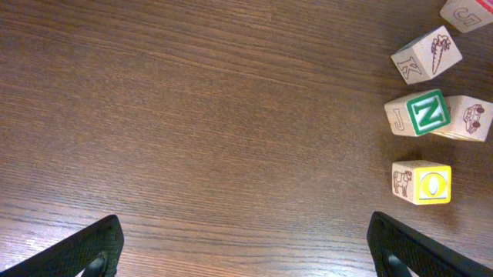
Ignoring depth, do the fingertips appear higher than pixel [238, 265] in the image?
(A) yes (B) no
A
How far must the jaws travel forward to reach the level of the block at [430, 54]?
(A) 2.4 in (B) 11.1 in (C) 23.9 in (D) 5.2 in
D
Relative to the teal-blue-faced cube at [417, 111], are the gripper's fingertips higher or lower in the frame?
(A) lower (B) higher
A
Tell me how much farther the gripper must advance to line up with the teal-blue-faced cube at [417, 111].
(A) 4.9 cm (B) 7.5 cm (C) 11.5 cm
C
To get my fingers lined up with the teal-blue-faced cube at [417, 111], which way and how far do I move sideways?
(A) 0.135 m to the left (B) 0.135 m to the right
B
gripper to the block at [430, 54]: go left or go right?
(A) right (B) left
A
